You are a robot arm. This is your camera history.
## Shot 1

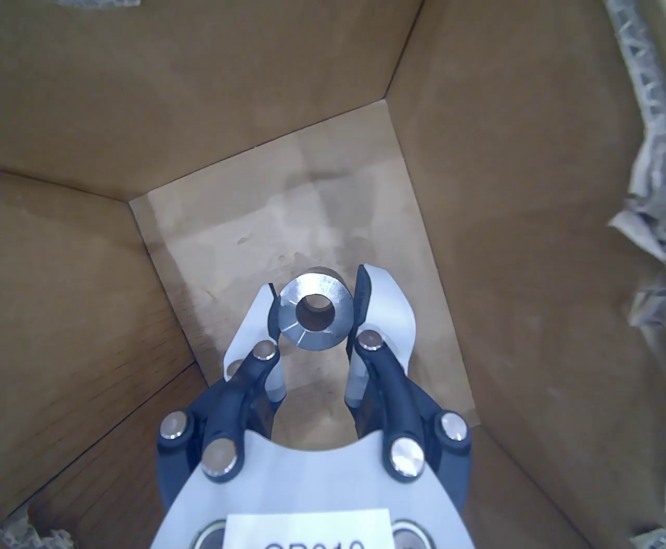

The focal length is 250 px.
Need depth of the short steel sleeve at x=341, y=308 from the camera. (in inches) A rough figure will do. 4
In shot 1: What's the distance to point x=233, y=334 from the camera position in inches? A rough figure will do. 8
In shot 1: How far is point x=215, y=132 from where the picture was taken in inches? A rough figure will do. 6
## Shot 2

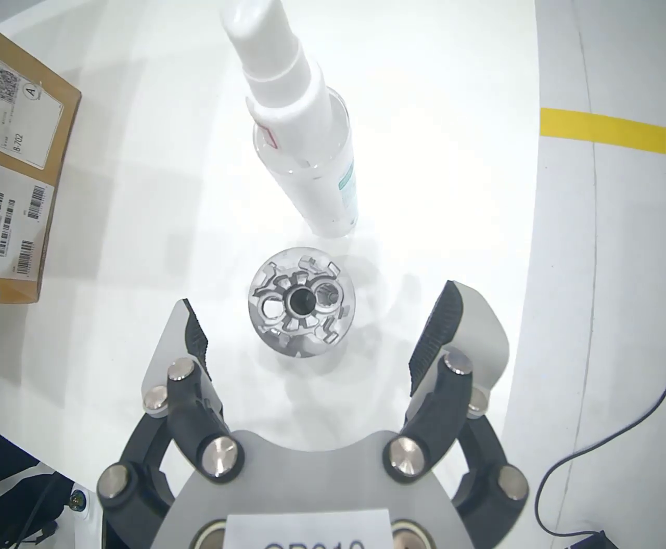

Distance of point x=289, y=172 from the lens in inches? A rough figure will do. 4
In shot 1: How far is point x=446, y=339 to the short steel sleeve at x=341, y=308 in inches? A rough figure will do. 6
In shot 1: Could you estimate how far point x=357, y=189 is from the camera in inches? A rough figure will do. 8
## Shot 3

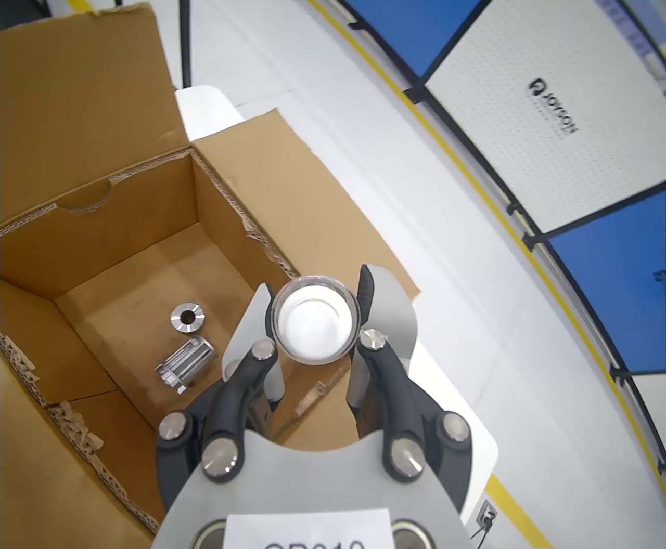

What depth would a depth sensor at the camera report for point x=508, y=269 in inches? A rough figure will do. 68
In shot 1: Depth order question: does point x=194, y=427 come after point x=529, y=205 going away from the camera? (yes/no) no
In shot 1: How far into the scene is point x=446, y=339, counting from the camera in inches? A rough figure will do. 8
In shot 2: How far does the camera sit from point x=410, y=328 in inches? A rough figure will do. 7
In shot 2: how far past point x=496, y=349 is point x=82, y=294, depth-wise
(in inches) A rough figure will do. 6
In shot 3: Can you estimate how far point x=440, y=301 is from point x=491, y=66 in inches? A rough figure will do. 64
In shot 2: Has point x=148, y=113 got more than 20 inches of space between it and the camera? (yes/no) no
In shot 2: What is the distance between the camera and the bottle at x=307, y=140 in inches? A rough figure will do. 3
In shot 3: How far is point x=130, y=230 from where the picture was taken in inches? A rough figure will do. 12
